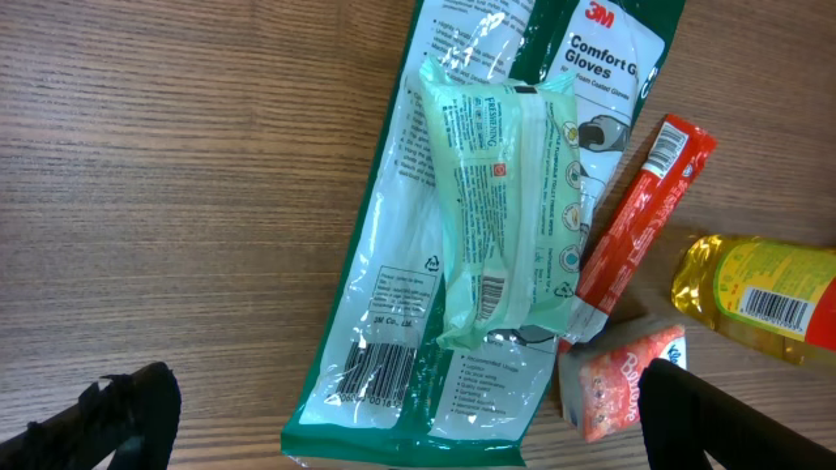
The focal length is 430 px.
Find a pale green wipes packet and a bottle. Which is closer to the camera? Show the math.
Pale green wipes packet: at (503, 128), depth ~ 17.9 cm
Bottle: at (753, 282), depth ~ 23.4 cm
Comparison: 17.9 < 23.4
Closer: pale green wipes packet
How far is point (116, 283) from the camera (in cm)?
18.3
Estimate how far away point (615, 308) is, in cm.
26.5
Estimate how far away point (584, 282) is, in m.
0.242
